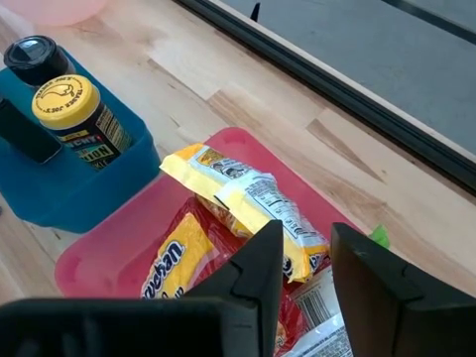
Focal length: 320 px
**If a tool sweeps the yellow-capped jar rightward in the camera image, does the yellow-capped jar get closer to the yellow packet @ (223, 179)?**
yes

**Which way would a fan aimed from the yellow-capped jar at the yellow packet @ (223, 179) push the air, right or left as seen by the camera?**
right

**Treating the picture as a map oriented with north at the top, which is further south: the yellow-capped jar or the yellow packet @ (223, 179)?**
the yellow packet

